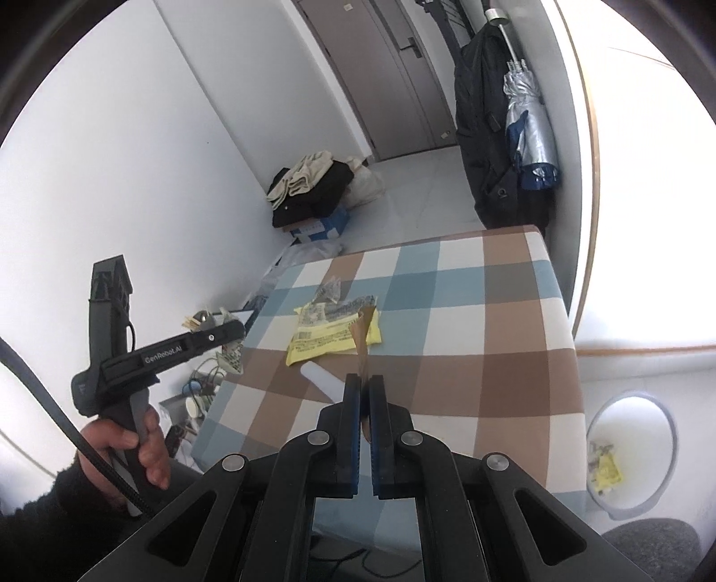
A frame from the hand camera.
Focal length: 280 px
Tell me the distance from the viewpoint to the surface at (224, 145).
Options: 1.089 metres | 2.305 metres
1.089 metres
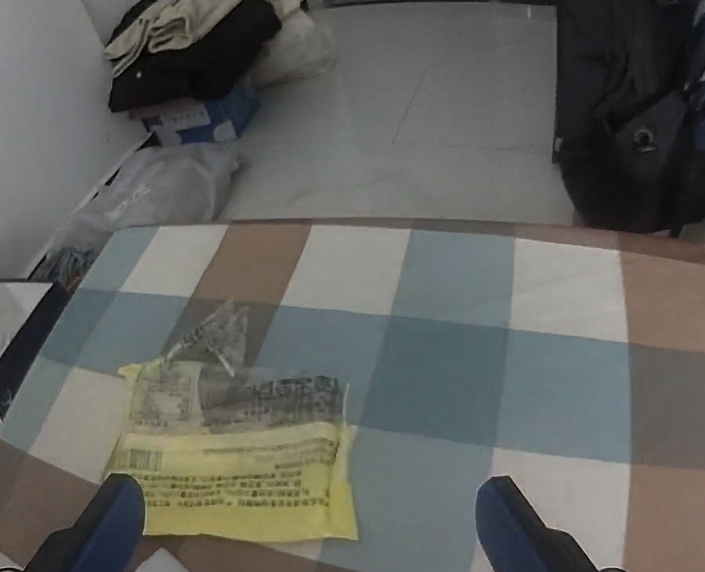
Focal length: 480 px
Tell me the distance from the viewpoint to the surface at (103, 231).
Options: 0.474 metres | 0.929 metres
0.929 metres
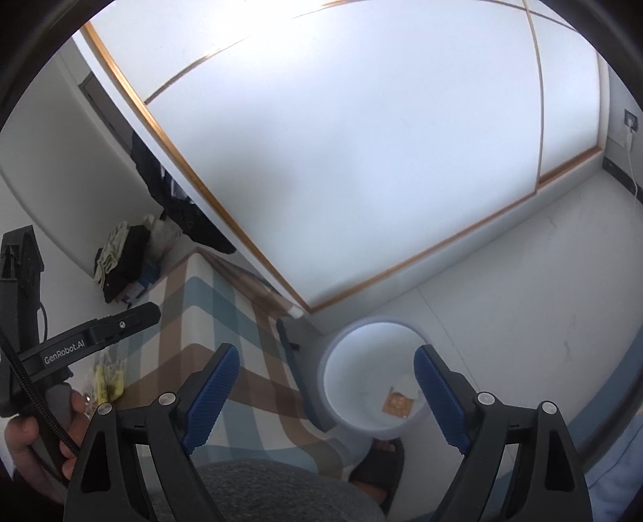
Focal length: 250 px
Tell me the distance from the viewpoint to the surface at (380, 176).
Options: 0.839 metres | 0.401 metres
0.401 metres
